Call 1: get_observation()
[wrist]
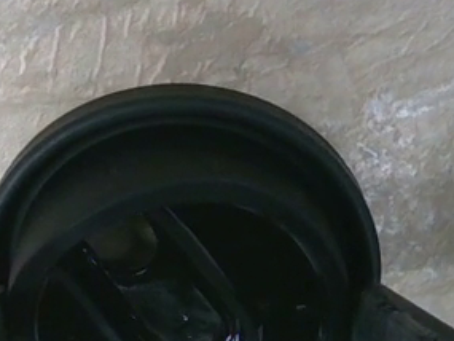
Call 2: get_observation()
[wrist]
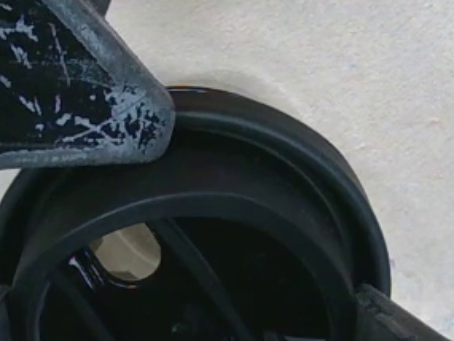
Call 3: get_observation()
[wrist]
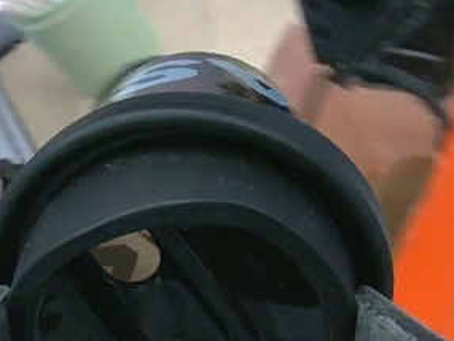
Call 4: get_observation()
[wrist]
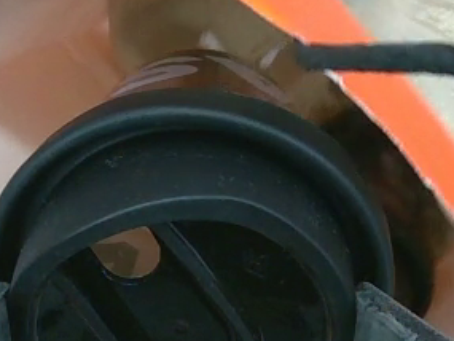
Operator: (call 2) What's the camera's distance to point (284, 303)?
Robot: 138 millimeters
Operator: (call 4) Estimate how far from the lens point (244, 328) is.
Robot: 141 millimeters
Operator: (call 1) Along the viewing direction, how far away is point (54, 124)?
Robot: 139 millimeters
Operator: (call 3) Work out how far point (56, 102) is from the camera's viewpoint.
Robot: 763 millimeters
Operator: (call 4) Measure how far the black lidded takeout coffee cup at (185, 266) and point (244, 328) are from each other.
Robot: 18 millimeters
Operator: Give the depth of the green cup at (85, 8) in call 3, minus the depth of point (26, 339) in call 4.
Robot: 488 millimeters
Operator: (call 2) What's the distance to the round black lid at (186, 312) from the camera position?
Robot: 142 millimeters
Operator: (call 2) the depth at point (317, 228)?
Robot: 130 millimeters
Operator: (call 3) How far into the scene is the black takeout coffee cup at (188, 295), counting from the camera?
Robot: 142 millimeters
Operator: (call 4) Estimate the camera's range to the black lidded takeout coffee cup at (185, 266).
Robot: 136 millimeters
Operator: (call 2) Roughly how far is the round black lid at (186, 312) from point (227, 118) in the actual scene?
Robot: 42 millimeters
